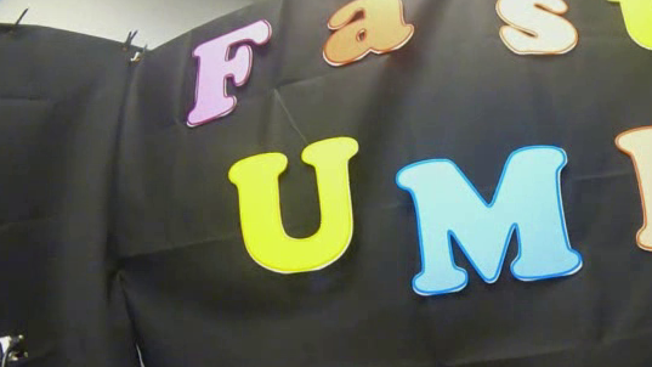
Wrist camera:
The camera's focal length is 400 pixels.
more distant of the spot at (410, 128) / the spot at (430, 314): the spot at (410, 128)
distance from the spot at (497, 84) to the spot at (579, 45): 24 centimetres
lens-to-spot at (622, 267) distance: 57 centimetres
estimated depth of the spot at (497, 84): 78 centimetres
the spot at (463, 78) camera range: 82 centimetres
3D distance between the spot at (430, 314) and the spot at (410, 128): 45 centimetres
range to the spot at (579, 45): 72 centimetres
